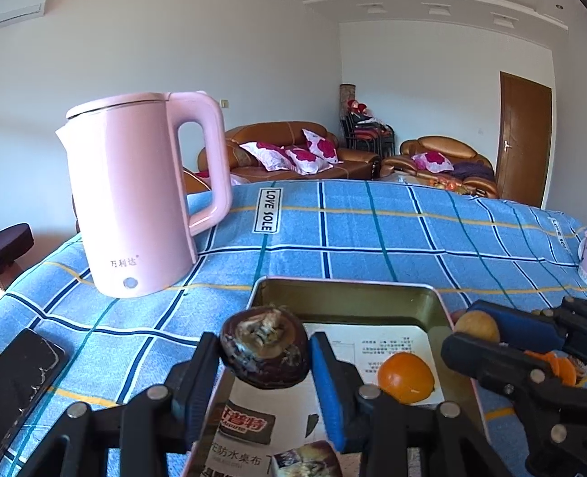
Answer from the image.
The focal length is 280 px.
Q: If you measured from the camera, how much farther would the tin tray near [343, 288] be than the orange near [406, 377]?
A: Something like 6.9 cm.
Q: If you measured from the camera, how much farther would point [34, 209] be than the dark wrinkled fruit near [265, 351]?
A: Something like 120.3 cm.
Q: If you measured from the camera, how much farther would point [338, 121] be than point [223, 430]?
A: Something like 403.2 cm.
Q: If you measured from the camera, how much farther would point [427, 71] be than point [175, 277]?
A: Something like 297.2 cm.
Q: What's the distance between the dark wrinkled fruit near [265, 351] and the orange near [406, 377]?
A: About 10.6 cm.
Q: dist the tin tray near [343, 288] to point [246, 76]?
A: Best guess: 303.6 cm.
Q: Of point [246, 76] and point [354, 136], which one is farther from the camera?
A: Point [354, 136] is farther.
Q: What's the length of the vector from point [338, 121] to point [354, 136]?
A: ~55.0 cm
